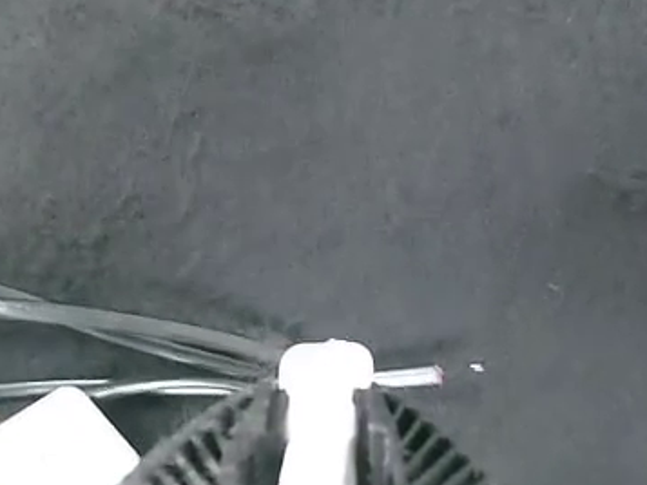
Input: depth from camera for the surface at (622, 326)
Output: 0.215 meters.
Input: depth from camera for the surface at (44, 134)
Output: 0.232 meters.
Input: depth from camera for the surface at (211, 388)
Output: 0.218 meters.
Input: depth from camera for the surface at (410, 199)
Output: 0.222 meters.
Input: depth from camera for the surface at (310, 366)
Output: 0.135 meters.
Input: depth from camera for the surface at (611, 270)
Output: 0.217 meters.
